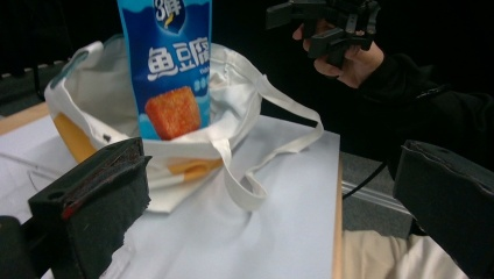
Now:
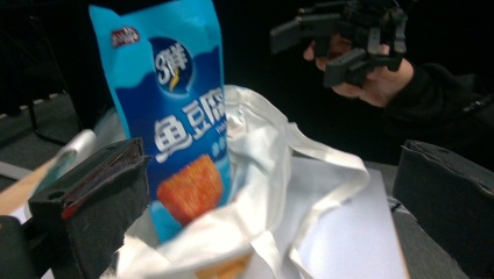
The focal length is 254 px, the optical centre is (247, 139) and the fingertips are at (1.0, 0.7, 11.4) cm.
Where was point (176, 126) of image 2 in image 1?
[166, 56]
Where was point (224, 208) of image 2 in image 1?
[197, 131]
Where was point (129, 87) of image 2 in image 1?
[133, 11]
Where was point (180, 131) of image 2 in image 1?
[168, 61]
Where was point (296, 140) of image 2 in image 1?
[264, 87]
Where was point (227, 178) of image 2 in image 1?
[206, 116]
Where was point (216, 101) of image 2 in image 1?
[202, 48]
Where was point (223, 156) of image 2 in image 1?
[203, 94]
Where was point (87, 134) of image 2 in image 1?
[98, 44]
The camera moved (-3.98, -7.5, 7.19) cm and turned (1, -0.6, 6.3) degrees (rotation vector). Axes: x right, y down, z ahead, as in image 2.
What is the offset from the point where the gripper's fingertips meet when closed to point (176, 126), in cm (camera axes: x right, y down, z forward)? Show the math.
Same point in image 1: (166, 56)
Lens distortion: small
With the camera's turn undone = (166, 56) rotated by (-1, 0.6, -6.3) degrees = (161, 70)
Parallax in y = 70 - 126 = -56 px
Pixels from centre = 70 - 139 = -69 px
Depth = (focal length * move down - pixels from centre * move ahead) / parallax = (254 * (-7.5) - (-69) * 7.19) / (-56) = (-1905 - (-496.11)) / (-56) = -1408.89 / (-56) = 25.2 cm
Right of the camera = (x - centre x) * depth / focal length = (176 - 247) * 25.2 / 254 = -7.0 cm
Down from the camera = (y - centre y) * depth / focal length = (126 - 139) * 25.2 / 254 = -1.3 cm
Offset = (right, down, depth) - fingertips = (-7.0, -1.3, 25.2) - (1.0, 0.7, 11.4) = (-8.0, -2.0, 13.8) cm
Between the fingers? no
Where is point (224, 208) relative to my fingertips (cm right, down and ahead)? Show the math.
Same point in image 1: (197, 131)
Lens distortion: small
With the camera's turn undone = (197, 131) rotated by (-1, 0.6, -6.3) degrees = (199, 141)
Parallax in y = 141 - 208 = -67 px
Pixels from centre = 141 - 139 = 2 px
Depth = (focal length * move down - pixels from centre * move ahead) / parallax = (254 * (-7.5) - 2 * 7.19) / (-67) = (-1905 - 14.38) / (-67) = -1919.38 / (-67) = 28.6 cm
Right of the camera = (x - centre x) * depth / focal length = (224 - 247) * 28.6 / 254 = -2.6 cm
Down from the camera = (y - centre y) * depth / focal length = (208 - 139) * 28.6 / 254 = 7.8 cm
Offset = (right, down, depth) - fingertips = (-2.6, 7.8, 28.6) - (1.0, 0.7, 11.4) = (-3.6, 7.1, 17.2) cm
Between the fingers? no
